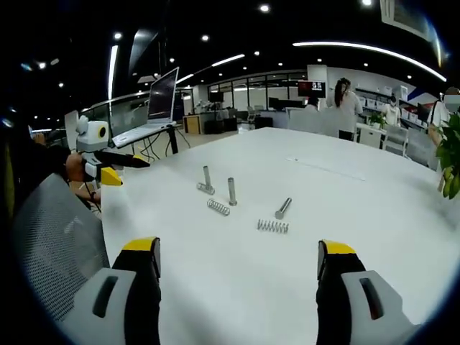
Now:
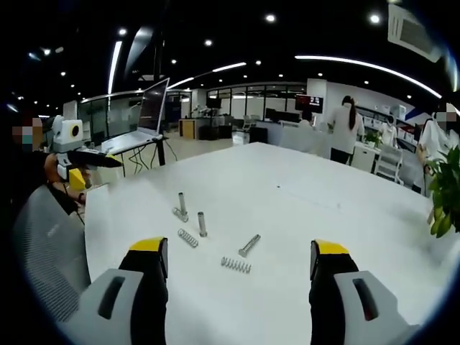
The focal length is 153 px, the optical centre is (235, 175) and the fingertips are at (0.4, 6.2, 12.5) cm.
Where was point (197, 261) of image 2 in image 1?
[230, 227]
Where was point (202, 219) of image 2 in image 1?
[232, 186]
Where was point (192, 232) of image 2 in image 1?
[222, 201]
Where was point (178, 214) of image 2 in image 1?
[203, 189]
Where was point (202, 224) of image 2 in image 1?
[231, 192]
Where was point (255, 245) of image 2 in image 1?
[289, 207]
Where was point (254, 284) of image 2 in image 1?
[294, 241]
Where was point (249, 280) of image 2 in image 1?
[288, 238]
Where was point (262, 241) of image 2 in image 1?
[294, 204]
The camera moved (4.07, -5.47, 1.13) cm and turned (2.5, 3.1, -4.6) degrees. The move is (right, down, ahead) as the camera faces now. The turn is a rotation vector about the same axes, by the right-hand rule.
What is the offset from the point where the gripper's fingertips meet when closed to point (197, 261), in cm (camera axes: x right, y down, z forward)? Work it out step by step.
Match in image 1: (230, 227)
Lens distortion: too large to triangulate
Depth by eye ≈ 23.6 cm
Right of the camera ≈ -6.9 cm
Down from the camera ≈ 15.3 cm
From the fingertips = (right, down, depth) - fingertips = (-6.9, 15.3, 23.6) - (0.4, 6.2, 12.5) = (-7.3, 9.1, 11.1) cm
Between the fingers? no
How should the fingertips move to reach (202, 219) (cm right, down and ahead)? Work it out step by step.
Match in image 1: (232, 186)
Lens distortion: too large to triangulate
Depth by eye ≈ 27.8 cm
Right of the camera ≈ -6.4 cm
Down from the camera ≈ 8.4 cm
From the fingertips = (right, down, depth) - fingertips = (-6.4, 8.4, 27.8) - (0.4, 6.2, 12.5) = (-6.8, 2.2, 15.3) cm
Between the fingers? no
